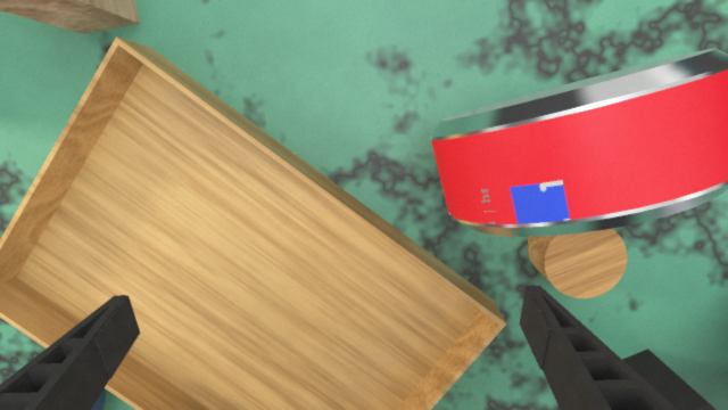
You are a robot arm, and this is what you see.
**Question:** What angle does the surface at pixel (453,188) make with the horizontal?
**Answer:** 74 deg

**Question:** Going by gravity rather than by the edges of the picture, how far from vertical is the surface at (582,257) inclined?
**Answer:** 90 deg

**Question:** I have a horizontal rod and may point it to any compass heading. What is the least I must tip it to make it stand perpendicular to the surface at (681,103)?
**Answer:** 79 deg

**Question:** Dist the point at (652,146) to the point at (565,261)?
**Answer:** 79 mm

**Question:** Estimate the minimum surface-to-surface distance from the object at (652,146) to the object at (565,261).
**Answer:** 15 mm

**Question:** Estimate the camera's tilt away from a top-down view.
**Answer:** 11 deg

